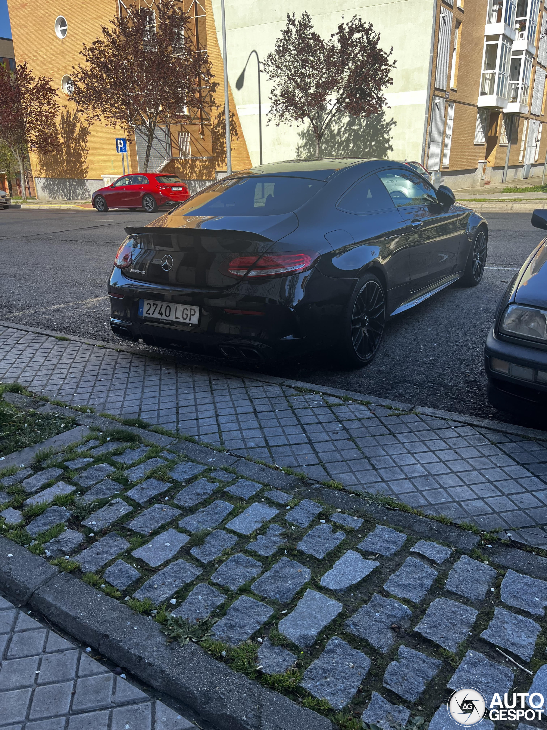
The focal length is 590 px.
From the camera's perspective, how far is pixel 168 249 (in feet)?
13.8

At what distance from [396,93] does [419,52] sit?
174cm

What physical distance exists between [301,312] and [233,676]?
8.09 feet

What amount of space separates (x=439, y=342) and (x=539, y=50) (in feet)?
144

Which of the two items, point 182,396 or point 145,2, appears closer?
point 182,396

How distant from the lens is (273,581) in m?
2.33

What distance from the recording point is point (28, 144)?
35.8 meters

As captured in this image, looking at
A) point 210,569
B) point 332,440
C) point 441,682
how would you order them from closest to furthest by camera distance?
point 441,682 < point 210,569 < point 332,440

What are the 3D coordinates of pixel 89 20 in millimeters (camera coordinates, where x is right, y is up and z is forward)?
(-9927, 18543, 31766)

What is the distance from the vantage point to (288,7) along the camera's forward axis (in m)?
27.0

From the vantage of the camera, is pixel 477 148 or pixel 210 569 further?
pixel 477 148

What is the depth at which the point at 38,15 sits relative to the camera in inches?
1332

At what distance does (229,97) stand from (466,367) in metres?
29.7

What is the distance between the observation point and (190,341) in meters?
4.24

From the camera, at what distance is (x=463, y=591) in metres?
2.25

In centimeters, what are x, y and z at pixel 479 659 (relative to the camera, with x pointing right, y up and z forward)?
(68, -98, 195)

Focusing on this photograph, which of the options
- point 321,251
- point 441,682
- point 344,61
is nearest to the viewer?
point 441,682

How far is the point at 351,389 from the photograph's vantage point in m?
4.29

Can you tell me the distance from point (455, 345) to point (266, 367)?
5.66ft

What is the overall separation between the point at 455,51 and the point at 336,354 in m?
27.6

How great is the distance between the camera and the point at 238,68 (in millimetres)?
29672

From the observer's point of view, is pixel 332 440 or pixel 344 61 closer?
pixel 332 440

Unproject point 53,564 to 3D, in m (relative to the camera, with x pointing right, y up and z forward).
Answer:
(-0.91, -0.83, 2.45)
